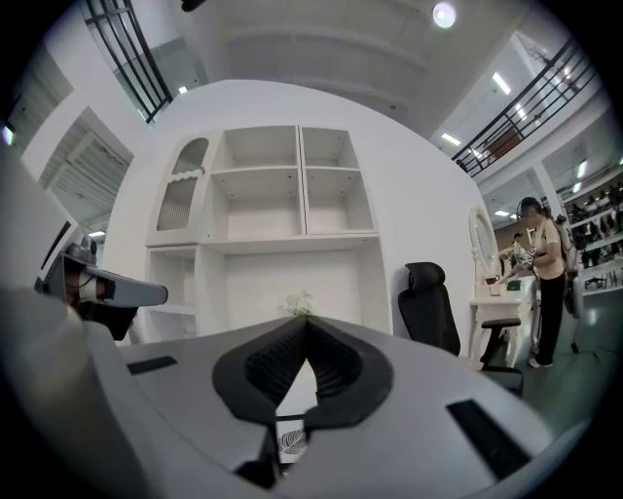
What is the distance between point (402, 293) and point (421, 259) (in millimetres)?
348

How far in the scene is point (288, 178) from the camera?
0.691 meters

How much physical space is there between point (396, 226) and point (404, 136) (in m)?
1.104

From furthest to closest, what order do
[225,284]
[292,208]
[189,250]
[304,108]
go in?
[304,108] > [292,208] > [225,284] > [189,250]

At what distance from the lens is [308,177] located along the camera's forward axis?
682 mm

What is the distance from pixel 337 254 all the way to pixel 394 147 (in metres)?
1.121

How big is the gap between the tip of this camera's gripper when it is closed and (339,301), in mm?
690

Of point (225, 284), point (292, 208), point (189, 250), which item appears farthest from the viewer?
point (292, 208)

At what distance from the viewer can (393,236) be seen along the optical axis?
830 mm

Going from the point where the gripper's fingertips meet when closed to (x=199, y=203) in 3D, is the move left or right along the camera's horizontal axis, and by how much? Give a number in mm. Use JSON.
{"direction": "left", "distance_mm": 471}

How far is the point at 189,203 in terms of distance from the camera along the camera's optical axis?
0.540 m

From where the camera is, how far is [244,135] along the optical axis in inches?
28.37

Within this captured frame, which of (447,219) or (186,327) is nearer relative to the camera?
(186,327)

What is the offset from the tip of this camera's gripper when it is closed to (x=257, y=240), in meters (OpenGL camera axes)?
(-0.201, 0.073, -0.437)

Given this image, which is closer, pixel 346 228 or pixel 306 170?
pixel 306 170

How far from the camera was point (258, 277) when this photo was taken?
2.403 feet

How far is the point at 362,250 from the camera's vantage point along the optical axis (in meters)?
0.720

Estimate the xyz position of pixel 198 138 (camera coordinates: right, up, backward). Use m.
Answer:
(-0.645, 0.603, -0.601)

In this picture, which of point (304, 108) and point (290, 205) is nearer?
point (290, 205)

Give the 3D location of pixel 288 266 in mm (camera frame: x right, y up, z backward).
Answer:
(-123, -111, -761)

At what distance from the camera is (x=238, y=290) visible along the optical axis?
704 mm

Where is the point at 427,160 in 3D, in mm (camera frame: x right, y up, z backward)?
(1124, 827, -1099)

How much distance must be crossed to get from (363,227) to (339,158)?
54.0 centimetres

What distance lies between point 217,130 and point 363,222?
3.102ft

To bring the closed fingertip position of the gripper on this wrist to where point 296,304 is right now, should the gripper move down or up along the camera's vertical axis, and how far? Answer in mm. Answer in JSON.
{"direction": "down", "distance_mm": 173}

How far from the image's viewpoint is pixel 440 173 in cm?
107.7

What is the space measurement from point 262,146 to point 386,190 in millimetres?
872
